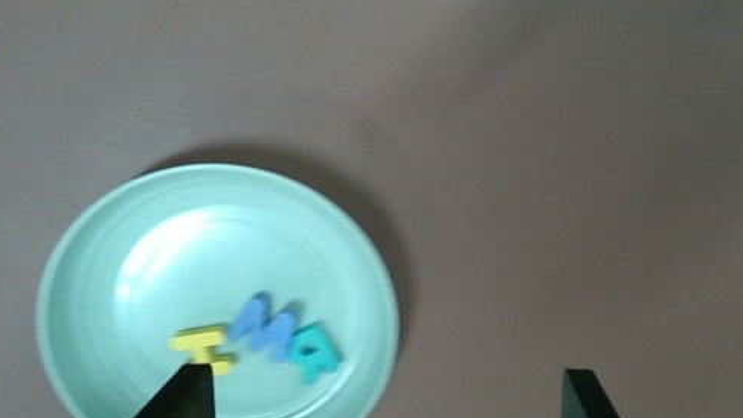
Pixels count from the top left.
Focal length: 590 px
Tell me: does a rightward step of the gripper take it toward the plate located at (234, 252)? No
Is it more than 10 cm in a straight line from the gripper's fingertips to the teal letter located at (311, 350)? Yes
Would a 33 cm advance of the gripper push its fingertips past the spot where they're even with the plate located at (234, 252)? Yes
